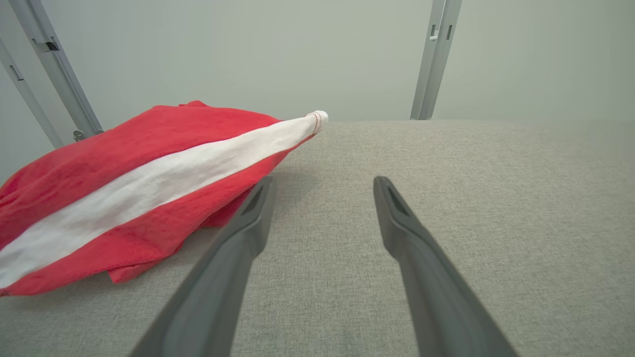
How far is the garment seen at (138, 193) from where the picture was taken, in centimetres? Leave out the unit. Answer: 17.0
